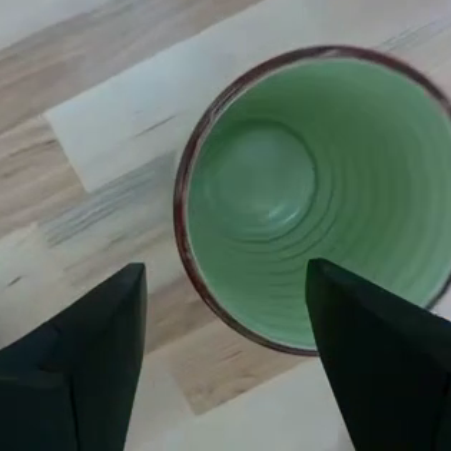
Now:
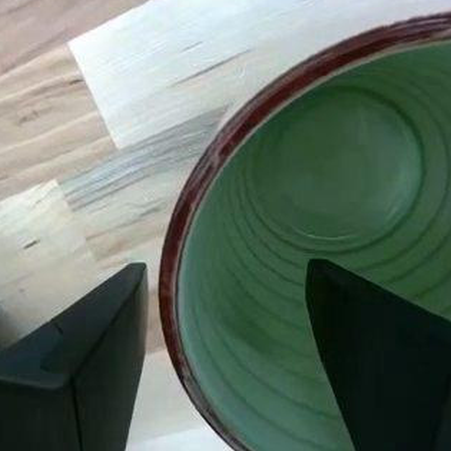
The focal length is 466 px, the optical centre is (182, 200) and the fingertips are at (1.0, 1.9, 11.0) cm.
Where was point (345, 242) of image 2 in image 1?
[273, 232]
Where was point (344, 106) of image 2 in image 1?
[259, 134]
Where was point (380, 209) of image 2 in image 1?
[292, 205]
